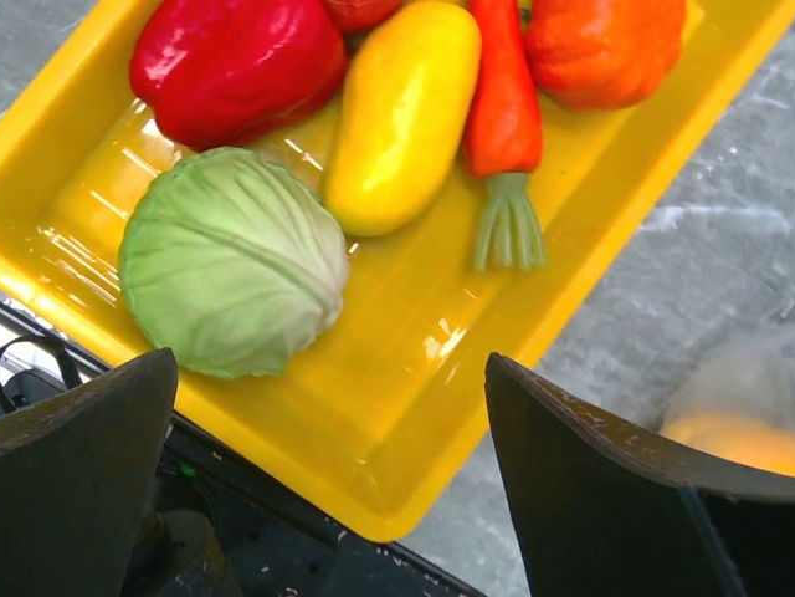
which way to nudge the arm for the green cabbage seen at (234, 266), left or right
For the green cabbage seen at (234, 266), it's left.
How far left/right must the TCP travel to sit in line with the yellow tray seen at (362, 428), in inches?
From here, 0.5 inches right.
Is the red pepper seen at (237, 65) positioned less than 2 inches from the arm's fingertips? Answer yes or no.
no
what is distance of the yellow tray seen at (362, 428) to the camera
[inches]
About 12.1 inches.
How much farther forward along the gripper's axis is the green cabbage seen at (234, 266) than the fingertips, in inches?
About 2.3 inches along the axis.
